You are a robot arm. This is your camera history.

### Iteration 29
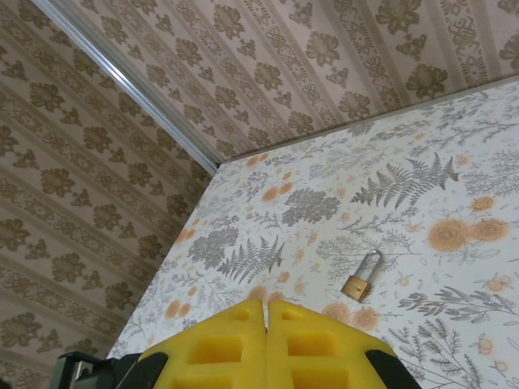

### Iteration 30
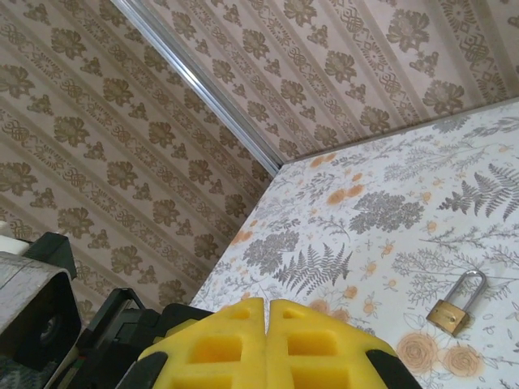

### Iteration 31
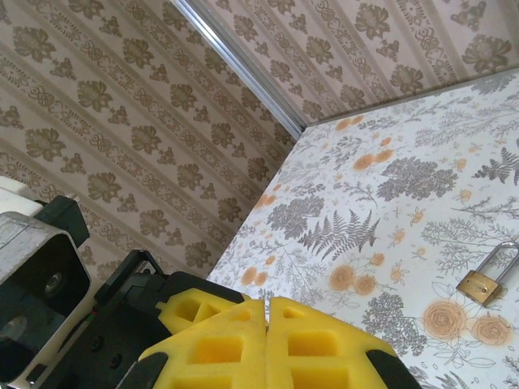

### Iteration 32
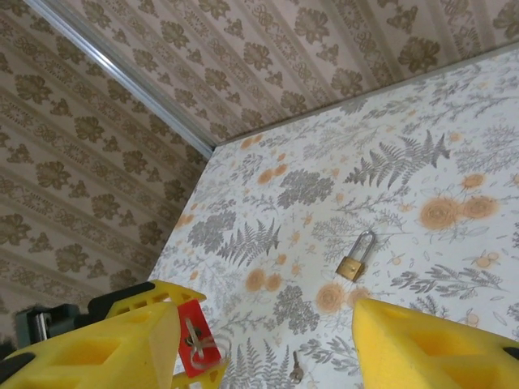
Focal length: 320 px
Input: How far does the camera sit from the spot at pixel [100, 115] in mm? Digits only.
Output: 794
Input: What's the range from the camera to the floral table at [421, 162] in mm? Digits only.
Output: 444
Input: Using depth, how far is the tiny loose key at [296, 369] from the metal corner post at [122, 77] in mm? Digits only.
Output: 795
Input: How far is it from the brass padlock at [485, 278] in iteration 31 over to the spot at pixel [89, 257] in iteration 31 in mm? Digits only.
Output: 689
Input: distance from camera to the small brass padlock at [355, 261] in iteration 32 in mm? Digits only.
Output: 410
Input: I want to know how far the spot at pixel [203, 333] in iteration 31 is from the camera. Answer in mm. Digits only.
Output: 72
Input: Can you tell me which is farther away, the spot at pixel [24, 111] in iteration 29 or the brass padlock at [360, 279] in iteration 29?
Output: spot at pixel [24, 111] in iteration 29
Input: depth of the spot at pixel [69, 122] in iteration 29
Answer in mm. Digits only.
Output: 741
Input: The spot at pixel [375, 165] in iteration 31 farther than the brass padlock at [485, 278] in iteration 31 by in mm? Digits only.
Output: 254
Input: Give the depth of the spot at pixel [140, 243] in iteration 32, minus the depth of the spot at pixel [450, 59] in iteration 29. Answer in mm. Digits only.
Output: 319
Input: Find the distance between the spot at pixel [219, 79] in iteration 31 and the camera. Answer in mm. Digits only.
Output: 821
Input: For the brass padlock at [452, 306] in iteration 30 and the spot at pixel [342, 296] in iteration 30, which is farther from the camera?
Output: spot at pixel [342, 296] in iteration 30
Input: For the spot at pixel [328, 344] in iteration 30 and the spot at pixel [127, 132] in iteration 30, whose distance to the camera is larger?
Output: spot at pixel [127, 132] in iteration 30
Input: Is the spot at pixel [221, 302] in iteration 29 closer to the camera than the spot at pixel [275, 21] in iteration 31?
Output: yes
